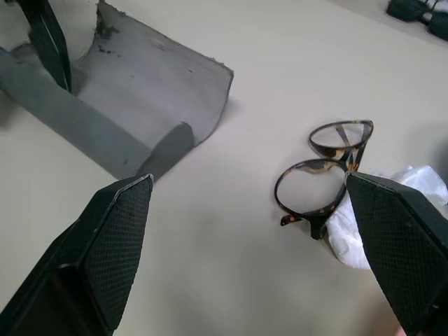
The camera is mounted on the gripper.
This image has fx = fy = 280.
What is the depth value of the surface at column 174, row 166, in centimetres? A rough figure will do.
20 cm.
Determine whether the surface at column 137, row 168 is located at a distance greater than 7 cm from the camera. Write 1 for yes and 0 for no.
1
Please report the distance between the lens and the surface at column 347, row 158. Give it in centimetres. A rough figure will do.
22 cm.
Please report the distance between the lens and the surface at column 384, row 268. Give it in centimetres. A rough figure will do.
8 cm.
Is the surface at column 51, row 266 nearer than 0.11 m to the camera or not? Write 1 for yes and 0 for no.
1
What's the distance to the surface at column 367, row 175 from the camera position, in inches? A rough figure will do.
4 in.
